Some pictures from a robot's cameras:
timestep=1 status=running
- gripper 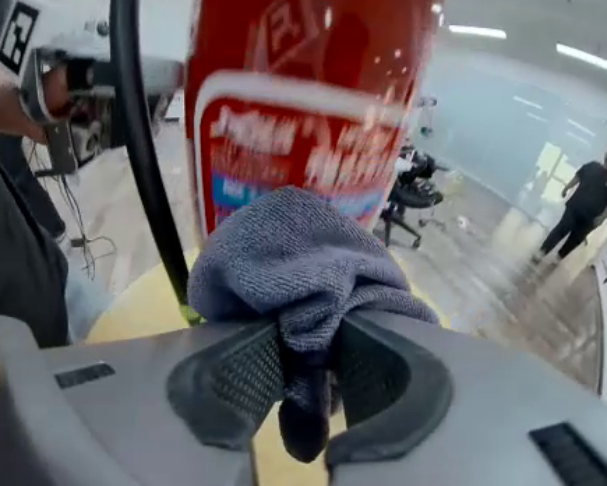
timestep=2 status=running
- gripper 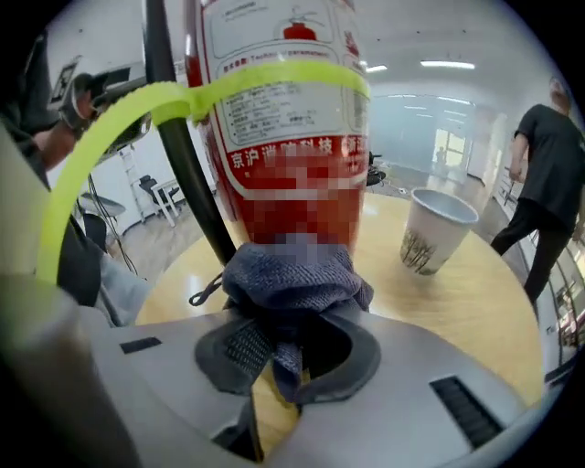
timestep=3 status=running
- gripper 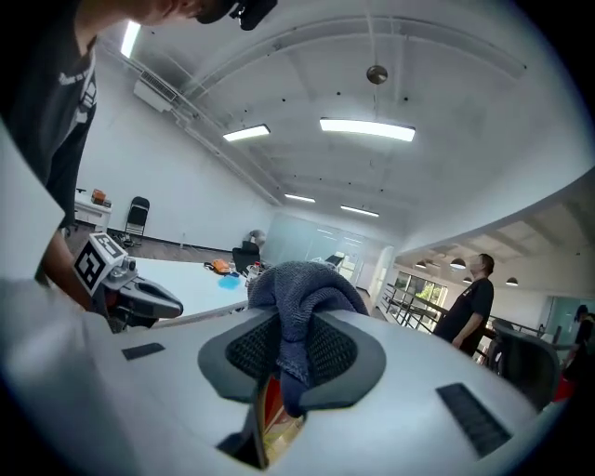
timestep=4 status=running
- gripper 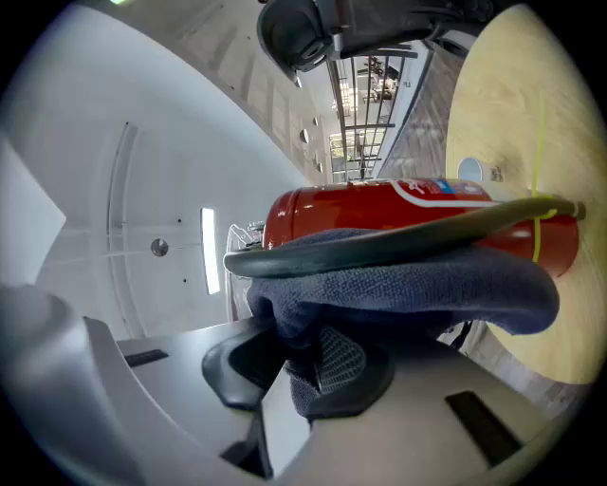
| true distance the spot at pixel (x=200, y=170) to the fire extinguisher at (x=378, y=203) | 11ft |
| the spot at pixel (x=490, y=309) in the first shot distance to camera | 4ft |
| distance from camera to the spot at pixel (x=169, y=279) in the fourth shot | 6ft |
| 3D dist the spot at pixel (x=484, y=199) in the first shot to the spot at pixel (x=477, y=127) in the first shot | 6ft |
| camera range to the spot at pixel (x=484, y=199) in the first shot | 10ft |
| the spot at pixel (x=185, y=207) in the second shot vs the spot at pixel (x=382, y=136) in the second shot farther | the spot at pixel (x=382, y=136) in the second shot |
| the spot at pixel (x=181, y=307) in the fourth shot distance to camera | 6ft |
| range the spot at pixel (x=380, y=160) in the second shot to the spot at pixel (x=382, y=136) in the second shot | 3ft |
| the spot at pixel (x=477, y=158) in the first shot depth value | 12ft |
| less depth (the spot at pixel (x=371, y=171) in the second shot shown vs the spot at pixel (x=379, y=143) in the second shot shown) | the spot at pixel (x=371, y=171) in the second shot shown |
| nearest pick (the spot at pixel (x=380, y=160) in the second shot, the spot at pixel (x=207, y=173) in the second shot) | the spot at pixel (x=207, y=173) in the second shot |
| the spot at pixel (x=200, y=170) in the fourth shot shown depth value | 8ft |
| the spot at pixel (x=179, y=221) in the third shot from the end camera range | 7ft |
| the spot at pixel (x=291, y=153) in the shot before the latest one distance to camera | 13ft |
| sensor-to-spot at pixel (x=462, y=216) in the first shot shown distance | 8ft |
